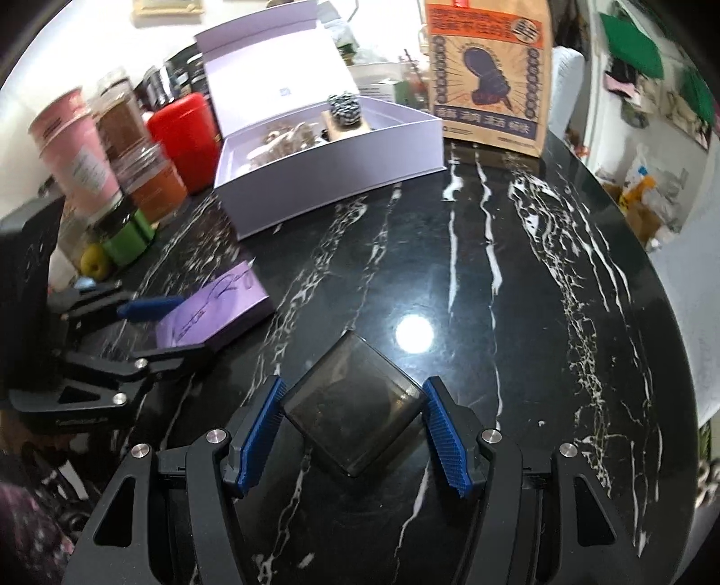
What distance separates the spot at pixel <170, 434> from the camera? Roughly 13.2 cm
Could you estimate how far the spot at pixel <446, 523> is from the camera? Roughly 8.8 cm
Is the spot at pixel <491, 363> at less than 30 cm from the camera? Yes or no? Yes
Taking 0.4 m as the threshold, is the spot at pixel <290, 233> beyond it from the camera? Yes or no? No
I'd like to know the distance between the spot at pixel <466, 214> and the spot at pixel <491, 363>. Roughly 13.0 cm
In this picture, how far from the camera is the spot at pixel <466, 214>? Roughly 20.5 cm
